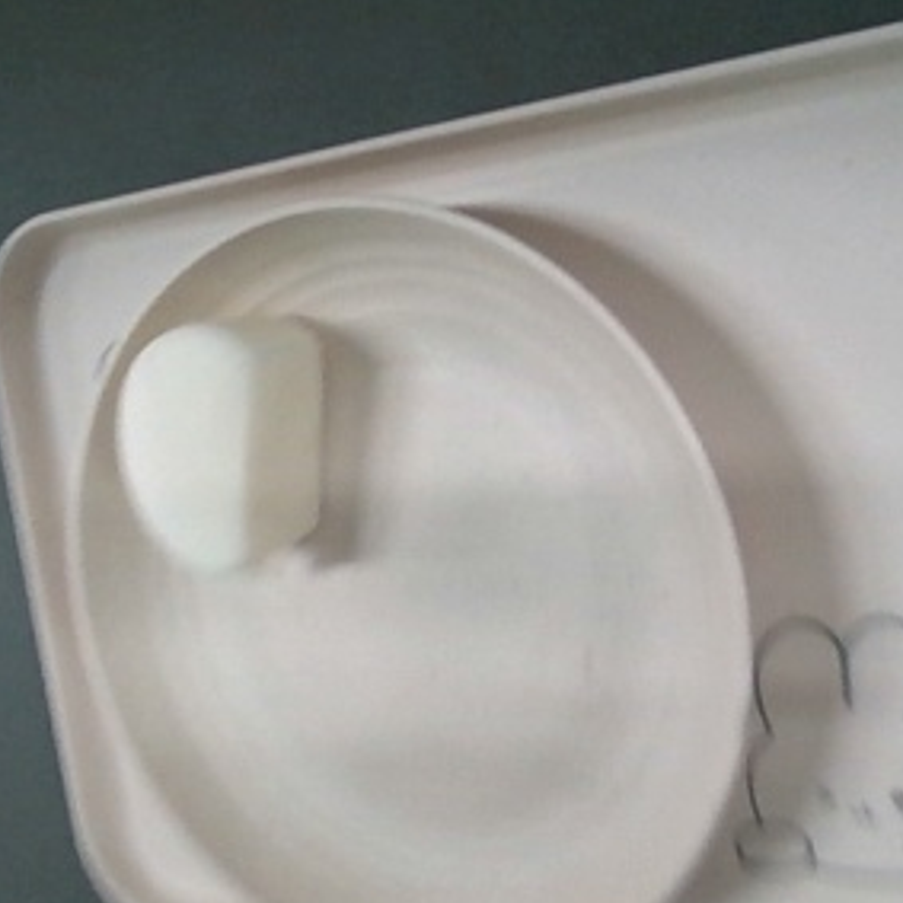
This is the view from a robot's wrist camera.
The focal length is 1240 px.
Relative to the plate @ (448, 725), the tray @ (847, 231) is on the right in the image.
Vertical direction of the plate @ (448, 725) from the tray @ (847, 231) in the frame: down
